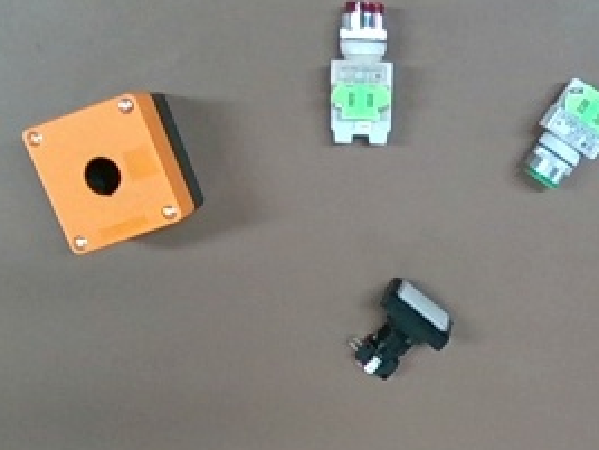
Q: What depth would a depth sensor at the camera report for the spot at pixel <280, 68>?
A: 22.3 inches
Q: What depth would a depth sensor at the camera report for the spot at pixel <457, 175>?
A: 22.2 inches
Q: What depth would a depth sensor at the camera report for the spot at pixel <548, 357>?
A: 22.7 inches
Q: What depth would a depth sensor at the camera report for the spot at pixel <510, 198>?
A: 22.1 inches
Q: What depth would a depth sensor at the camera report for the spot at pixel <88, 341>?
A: 24.0 inches
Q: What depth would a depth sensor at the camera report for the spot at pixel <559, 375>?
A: 22.7 inches
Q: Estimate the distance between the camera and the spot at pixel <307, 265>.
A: 23.0 inches
